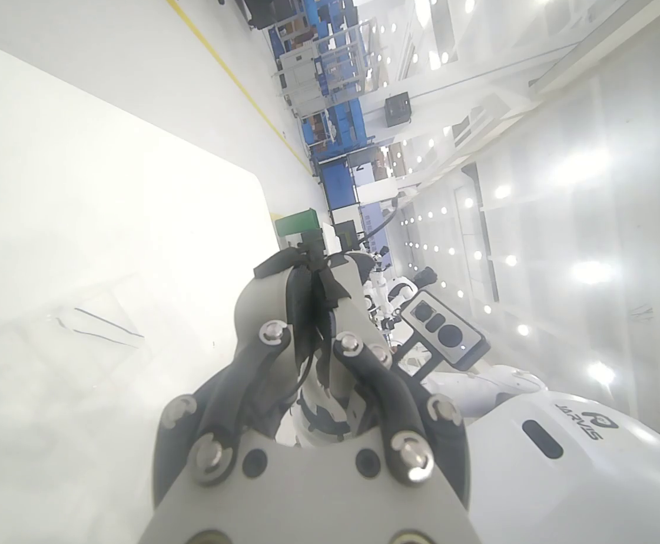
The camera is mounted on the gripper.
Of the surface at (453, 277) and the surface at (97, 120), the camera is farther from the surface at (453, 277).
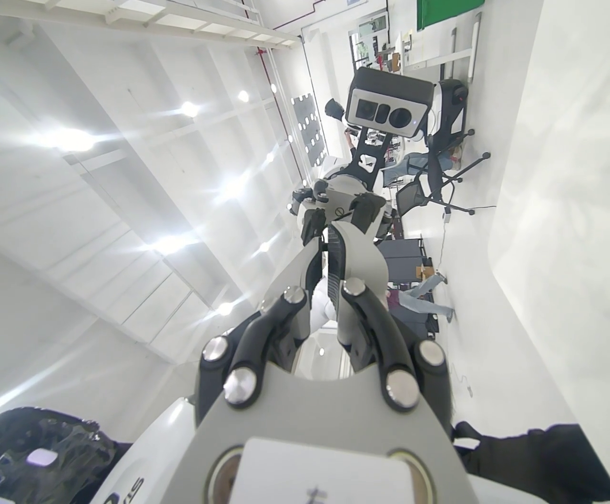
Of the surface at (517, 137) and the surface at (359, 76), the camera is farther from the surface at (517, 137).
